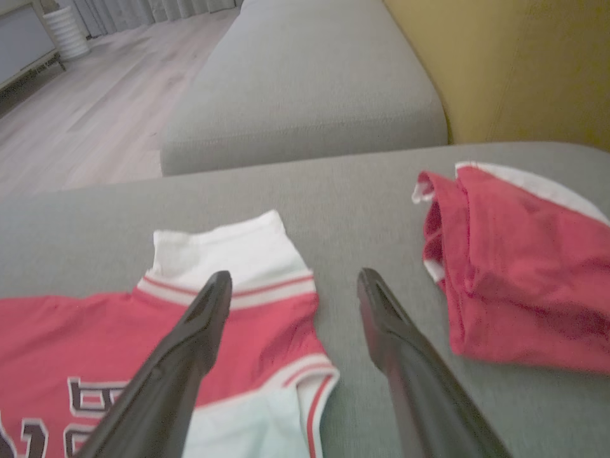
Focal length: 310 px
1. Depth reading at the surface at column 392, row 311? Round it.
About 9 cm
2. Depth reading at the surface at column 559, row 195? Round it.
About 27 cm
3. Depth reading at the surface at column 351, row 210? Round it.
About 33 cm
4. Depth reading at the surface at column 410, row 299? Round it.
About 25 cm
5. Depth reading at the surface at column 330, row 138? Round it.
About 58 cm
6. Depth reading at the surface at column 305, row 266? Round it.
About 28 cm
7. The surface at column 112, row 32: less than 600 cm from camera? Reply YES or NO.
YES
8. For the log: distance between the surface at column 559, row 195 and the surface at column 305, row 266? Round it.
About 22 cm
